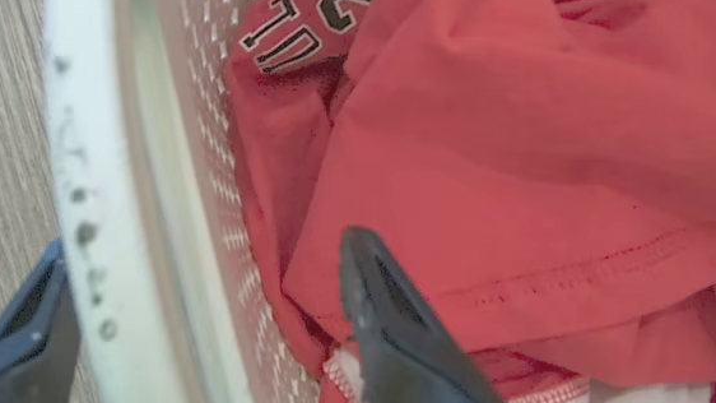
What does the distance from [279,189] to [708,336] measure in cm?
13.2

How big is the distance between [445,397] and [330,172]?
0.121 metres

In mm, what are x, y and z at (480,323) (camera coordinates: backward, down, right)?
(-186, 34, 33)

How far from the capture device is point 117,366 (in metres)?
0.061

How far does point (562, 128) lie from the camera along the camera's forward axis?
0.572 ft

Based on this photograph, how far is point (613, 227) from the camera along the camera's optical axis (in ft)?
0.596

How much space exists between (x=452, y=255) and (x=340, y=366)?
50mm

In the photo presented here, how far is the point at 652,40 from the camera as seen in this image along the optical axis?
19.5 centimetres

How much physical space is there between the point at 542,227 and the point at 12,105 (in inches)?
7.63

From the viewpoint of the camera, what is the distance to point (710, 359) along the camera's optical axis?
0.202 meters

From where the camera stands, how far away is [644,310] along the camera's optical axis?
0.183m

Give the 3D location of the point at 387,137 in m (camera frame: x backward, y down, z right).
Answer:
(-0.187, -0.019, 0.008)

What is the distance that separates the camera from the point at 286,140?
20.5 centimetres

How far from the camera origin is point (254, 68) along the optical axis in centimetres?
20.2

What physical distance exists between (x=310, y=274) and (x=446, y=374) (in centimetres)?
11.8

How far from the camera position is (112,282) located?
6.1 centimetres

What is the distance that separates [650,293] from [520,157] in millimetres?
50

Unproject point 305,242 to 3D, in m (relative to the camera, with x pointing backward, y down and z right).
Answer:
(-0.195, 0.013, -0.017)
